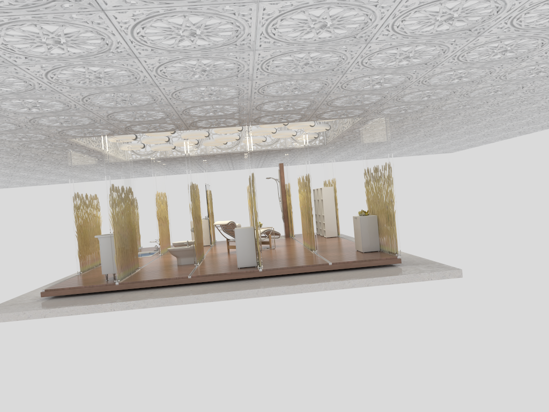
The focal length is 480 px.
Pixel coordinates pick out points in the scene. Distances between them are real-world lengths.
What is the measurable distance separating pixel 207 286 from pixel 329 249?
3.64 meters

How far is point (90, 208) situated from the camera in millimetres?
10913

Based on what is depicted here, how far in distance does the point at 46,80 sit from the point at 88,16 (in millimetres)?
2020

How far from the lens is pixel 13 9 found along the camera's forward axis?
3618 millimetres

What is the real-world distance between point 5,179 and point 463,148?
18394mm

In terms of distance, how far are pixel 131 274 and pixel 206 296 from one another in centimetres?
241

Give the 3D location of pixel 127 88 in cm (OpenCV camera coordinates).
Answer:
(-190, -152, 615)

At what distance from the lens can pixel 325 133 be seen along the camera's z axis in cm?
1475

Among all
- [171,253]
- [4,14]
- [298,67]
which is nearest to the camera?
[4,14]

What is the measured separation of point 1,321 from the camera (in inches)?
282

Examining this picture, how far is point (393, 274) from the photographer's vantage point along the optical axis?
7.67 metres

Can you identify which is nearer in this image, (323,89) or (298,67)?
(298,67)

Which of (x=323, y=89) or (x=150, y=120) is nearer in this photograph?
(x=323, y=89)

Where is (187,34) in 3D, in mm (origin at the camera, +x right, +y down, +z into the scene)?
(-811, -1600, 4427)

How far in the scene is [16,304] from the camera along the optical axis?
7.83m

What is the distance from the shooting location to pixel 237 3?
385cm

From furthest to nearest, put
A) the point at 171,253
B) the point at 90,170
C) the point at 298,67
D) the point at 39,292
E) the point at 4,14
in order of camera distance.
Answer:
1. the point at 90,170
2. the point at 171,253
3. the point at 39,292
4. the point at 298,67
5. the point at 4,14

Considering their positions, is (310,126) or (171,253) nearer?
(171,253)

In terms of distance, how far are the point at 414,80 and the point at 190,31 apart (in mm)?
3954

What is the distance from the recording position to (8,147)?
1011 centimetres

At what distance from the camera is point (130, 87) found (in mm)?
6120

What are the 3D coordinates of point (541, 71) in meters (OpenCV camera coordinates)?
(4.06, -2.04, 7.21)

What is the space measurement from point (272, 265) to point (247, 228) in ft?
2.69
